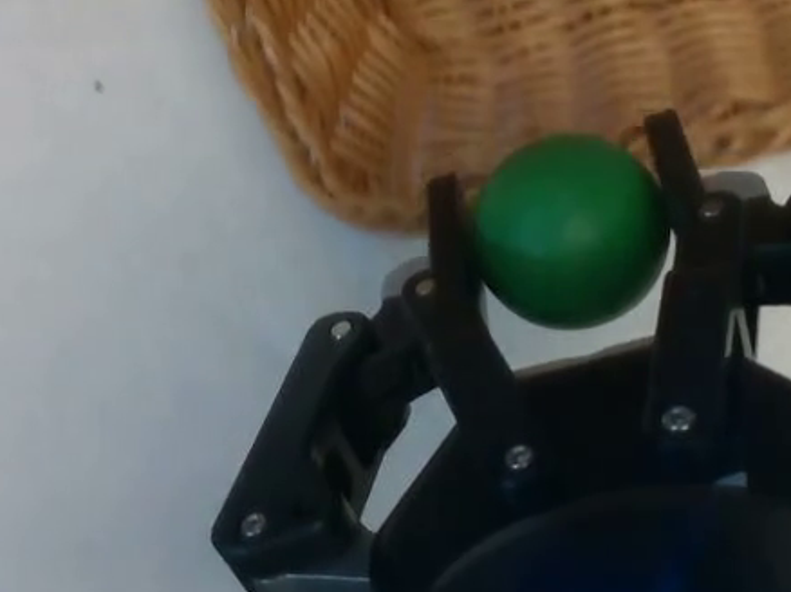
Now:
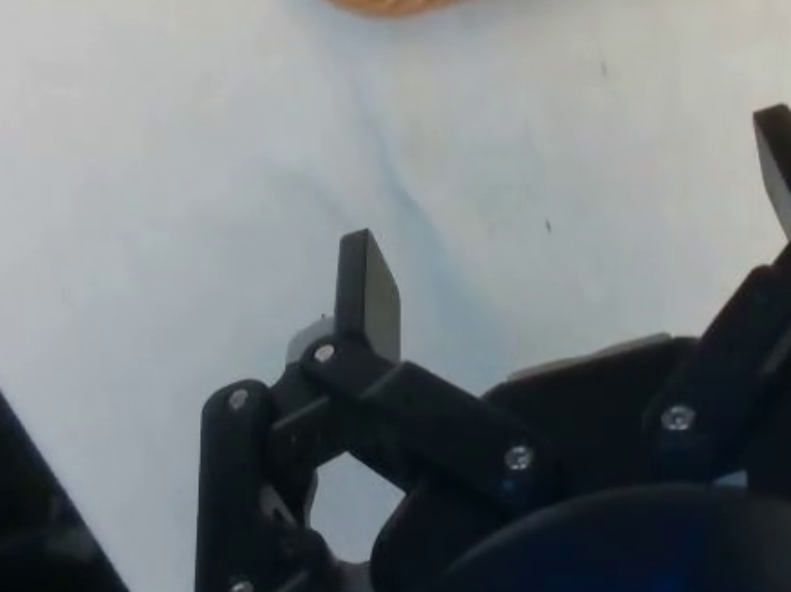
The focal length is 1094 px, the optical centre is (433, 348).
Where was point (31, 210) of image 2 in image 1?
out of view
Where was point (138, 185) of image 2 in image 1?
[118, 366]
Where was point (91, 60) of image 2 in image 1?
[68, 246]
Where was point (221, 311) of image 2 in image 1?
[207, 487]
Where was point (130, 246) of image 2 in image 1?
[109, 425]
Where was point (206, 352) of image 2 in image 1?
[190, 527]
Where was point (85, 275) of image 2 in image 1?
[59, 452]
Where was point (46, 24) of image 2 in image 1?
[18, 210]
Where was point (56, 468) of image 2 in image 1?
out of view
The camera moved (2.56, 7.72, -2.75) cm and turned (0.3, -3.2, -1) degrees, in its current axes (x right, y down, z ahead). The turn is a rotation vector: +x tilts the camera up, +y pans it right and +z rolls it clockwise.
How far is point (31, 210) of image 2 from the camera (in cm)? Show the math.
In image 1: out of view, so can't triangulate
Estimated depth ≈ 48.5 cm
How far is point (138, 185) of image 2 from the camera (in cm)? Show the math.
In image 1: (118, 366)
Lens distortion: small
With the camera's turn undone = (118, 366) rotated by (-0.3, 3.2, 1) degrees = (183, 367)
Shift in y = 367 - 185 = 182 px
Pixels from centre = 367 - 348 = 19 px
Depth = (focal length · move down - pixels from centre · move ahead) / shift = (1094 · 7.72 - 19 · (-2.75)) / 182 = (8445.68 - (-52.25)) / 182 = 8497.93 / 182 = 46.7 cm
